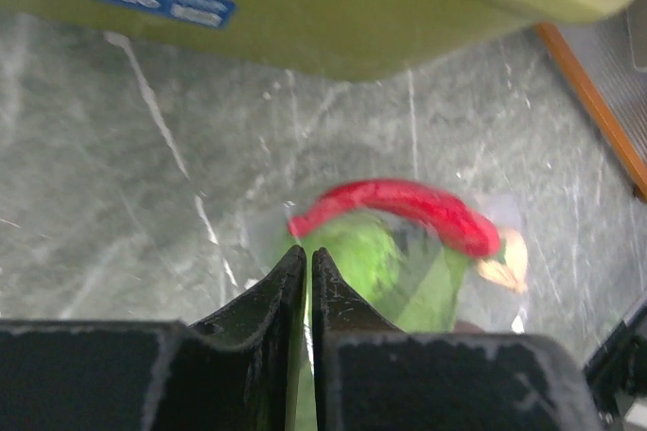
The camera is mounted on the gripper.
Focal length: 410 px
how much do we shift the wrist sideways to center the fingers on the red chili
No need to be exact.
Just about 5 cm right.

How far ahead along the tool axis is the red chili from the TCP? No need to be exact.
That'd be 7 cm.

